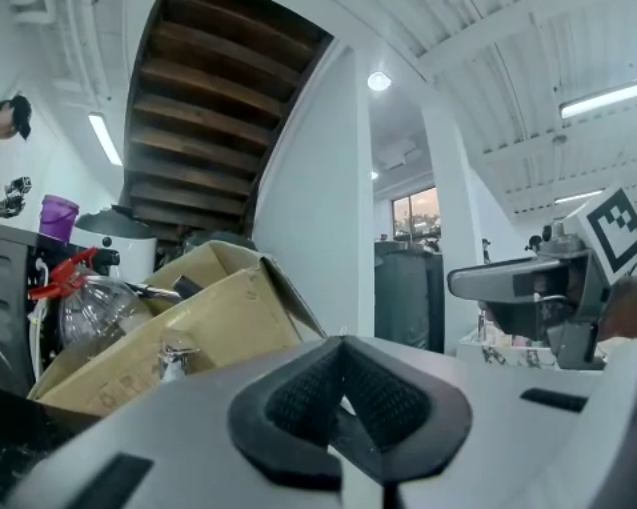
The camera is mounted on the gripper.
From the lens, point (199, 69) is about 1.0 meters away.
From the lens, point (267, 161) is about 1.7 meters away.
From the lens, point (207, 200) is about 1.9 meters away.
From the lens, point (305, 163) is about 1.3 meters away.
